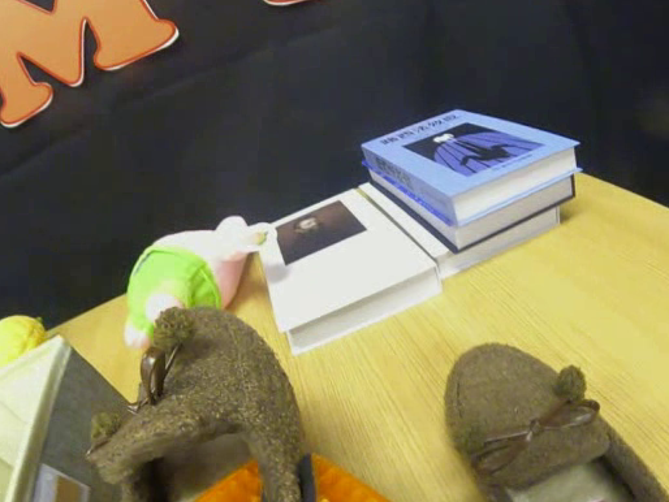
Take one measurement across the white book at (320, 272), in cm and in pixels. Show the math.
Actual size: about 16.7 cm
Edge pixels: (269, 294), (407, 237)
Apparent size = sqrt((407 - 269)^2 + (294 - 237)^2) = 149 px
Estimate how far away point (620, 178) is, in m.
0.69
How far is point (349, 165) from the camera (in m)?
0.76
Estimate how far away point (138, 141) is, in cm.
67.1
